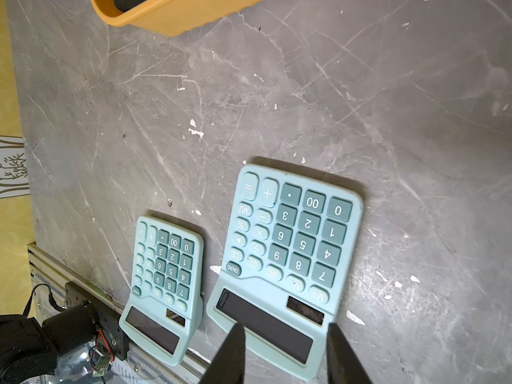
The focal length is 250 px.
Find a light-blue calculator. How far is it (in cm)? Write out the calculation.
Pixel: (296, 216)
Edge pixels: (260, 356), (305, 177)
Apparent span = sqrt((305 - 260)^2 + (356 - 177)^2) = 185 px
Physical span: about 14.8 cm
Depth = focal length * physical span / apparent span = 250 * 14.8 / 185 = 20.0 cm
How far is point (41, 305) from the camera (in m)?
0.60
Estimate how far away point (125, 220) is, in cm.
37.7
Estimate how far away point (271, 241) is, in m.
0.23
